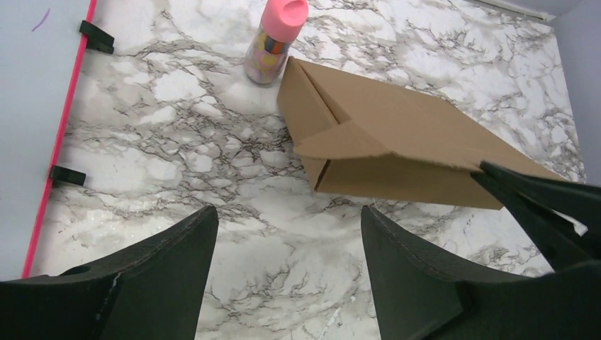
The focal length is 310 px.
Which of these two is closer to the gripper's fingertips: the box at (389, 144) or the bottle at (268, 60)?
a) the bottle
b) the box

b

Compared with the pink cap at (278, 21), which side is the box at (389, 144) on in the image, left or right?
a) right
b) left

a

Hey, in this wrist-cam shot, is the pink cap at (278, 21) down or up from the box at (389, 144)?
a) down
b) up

b

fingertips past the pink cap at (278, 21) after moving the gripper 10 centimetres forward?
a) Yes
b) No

b

